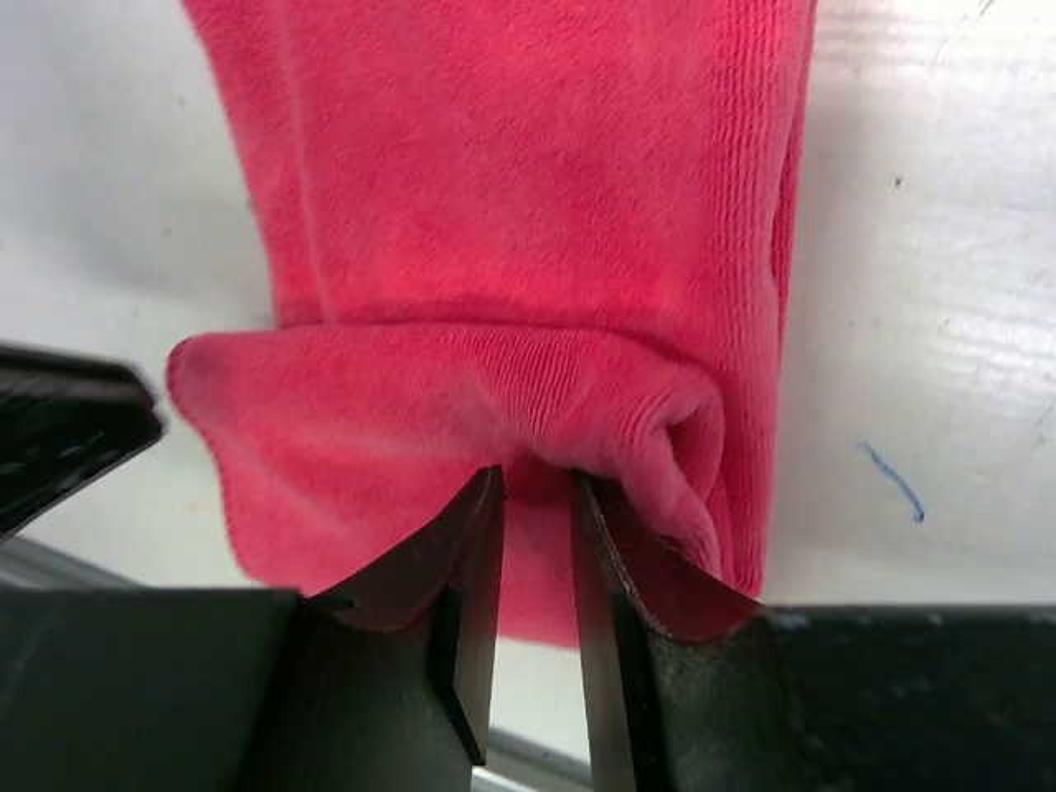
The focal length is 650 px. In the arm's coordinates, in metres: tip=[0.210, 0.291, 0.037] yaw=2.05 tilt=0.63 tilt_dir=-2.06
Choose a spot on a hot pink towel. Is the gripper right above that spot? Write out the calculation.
Hot pink towel: at (525, 202)
Going straight down, the gripper lands at: (535, 484)
Gap right in the picture ≈ -0.006 m
Gap up in the picture ≈ 0.062 m
Picture right, in the arm's axes = (cos(yaw), sin(yaw)) = (cos(2.05), sin(2.05)) = (-0.461, 0.887)
Picture up, in the arm's axes = (-sin(yaw), cos(yaw)) = (-0.887, -0.461)
Move = gap right * picture right + gap up * picture up = -0.006 * (-0.461, 0.887) + 0.062 * (-0.887, -0.461) = (-0.052, -0.034) m
Target = tip + move = (0.210, 0.291) + (-0.052, -0.034) = (0.158, 0.257) m
Length of the move = sqrt((-0.052)^2 + (-0.034)^2) = 0.062 m
Lined up (within 0.02 m)? 0.062 >= 0.02, so no
